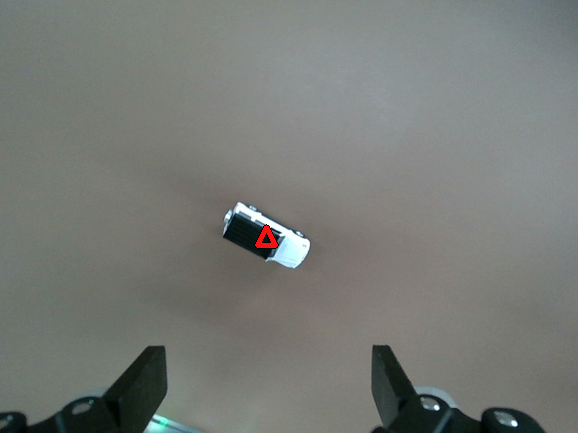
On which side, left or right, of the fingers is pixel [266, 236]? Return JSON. {"estimate": "left"}
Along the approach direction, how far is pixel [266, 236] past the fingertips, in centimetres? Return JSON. {"estimate_cm": 32.7}
